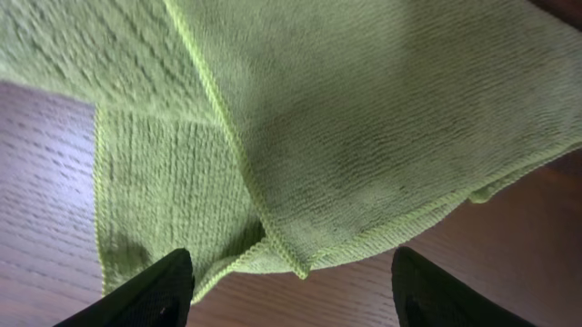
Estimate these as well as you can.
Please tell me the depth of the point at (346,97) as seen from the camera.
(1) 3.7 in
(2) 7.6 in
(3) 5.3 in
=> 3
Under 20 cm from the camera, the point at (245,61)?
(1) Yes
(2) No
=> 1
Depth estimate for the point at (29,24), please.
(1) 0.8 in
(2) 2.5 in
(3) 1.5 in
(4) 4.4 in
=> 4
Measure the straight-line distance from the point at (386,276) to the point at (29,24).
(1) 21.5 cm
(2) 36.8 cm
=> 1
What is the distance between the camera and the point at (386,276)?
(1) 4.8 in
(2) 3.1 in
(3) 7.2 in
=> 3
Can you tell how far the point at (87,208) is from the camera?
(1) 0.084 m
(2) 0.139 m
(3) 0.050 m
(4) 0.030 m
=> 2
